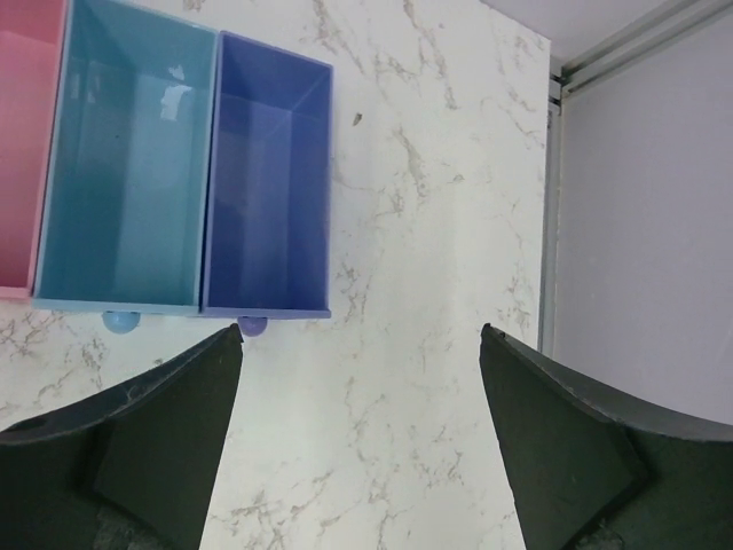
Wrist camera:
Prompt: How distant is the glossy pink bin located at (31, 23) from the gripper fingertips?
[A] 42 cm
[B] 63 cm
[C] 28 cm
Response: [C] 28 cm

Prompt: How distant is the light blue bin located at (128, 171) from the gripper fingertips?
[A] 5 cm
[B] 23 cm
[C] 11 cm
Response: [B] 23 cm

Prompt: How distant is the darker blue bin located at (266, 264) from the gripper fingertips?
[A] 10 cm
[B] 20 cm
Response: [B] 20 cm

